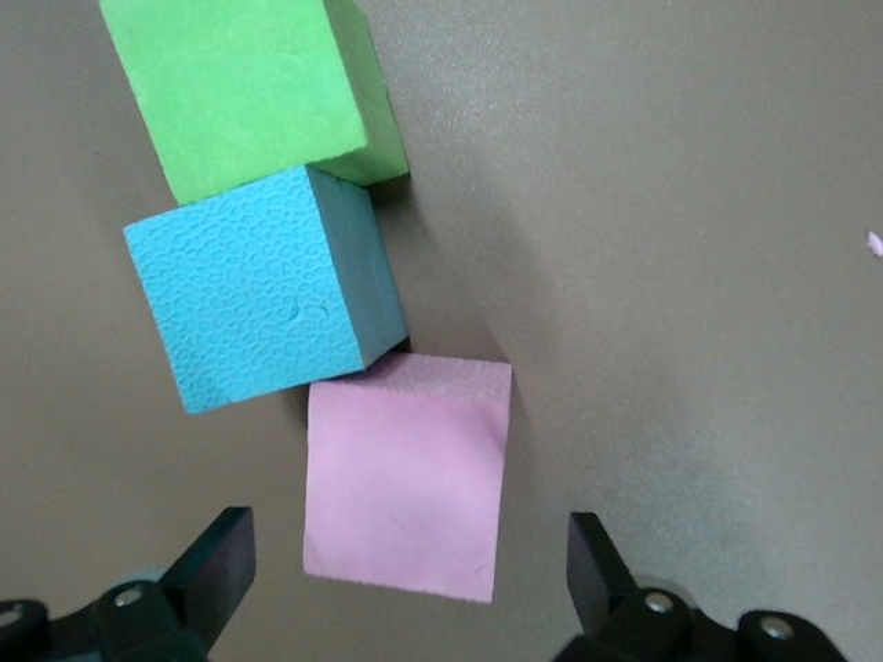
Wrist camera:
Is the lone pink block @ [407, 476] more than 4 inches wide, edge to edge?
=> no
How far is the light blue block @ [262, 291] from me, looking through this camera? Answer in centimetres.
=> 15.2 centimetres
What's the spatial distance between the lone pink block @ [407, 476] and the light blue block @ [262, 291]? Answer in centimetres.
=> 6.8 centimetres
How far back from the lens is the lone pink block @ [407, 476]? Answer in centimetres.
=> 15.7 centimetres
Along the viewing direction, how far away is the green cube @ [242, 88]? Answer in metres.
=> 0.145 metres
